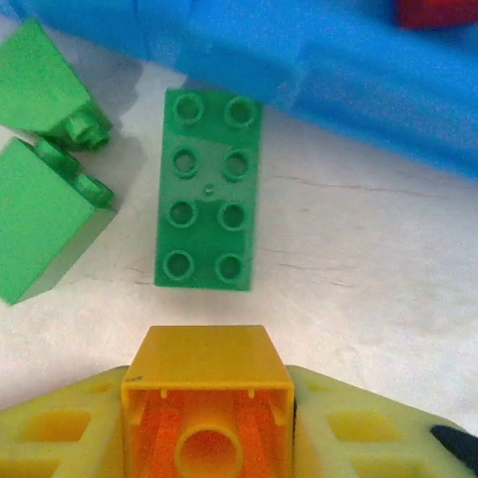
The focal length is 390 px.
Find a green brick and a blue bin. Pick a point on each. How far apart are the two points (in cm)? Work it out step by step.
Green brick: pixel (209, 173), depth: about 12.6 cm
Blue bin: pixel (435, 97), depth: about 9.0 cm
Gap across the image: about 5.3 cm
Depth gap = 12.6 - 9.0 = 3.6 cm
Straight-line distance = sqrt(gap across the image^2 + depth gap^2) = sqrt(5.3^2 + 3.6^2) = 6.4 cm
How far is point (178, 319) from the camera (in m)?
0.145
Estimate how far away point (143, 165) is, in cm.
14.1
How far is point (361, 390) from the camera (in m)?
0.076
